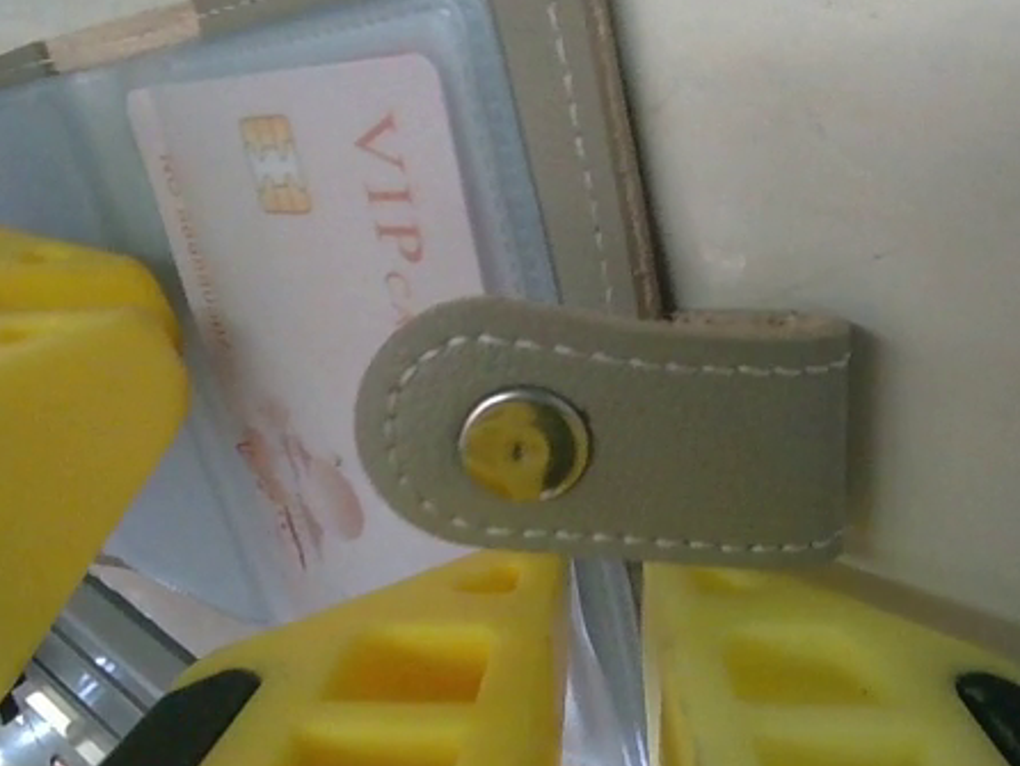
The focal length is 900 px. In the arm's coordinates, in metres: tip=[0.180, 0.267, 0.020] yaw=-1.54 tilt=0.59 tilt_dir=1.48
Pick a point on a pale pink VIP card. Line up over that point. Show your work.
Pale pink VIP card: at (307, 186)
Spot straight below the gripper: (607, 577)
Gap right in the image ≈ -0.041 m
Gap up in the image ≈ 0.035 m
Image right, in the arm's axes = (cos(yaw), sin(yaw)) = (cos(-1.54), sin(-1.54)) = (0.031, -1.000)
Image up, in the arm's axes = (-sin(yaw), cos(yaw)) = (1.000, 0.031)
Move = gap right * image right + gap up * image up = -0.041 * (0.031, -1.000) + 0.035 * (1.000, 0.031) = (0.034, 0.042) m
New position = tip + move = (0.180, 0.267) + (0.034, 0.042) = (0.214, 0.309) m
Distance to move = sqrt(0.034^2 + 0.042^2) = 0.054 m
Lined up before the move (within 0.02 m)? 0.054 >= 0.02, so no
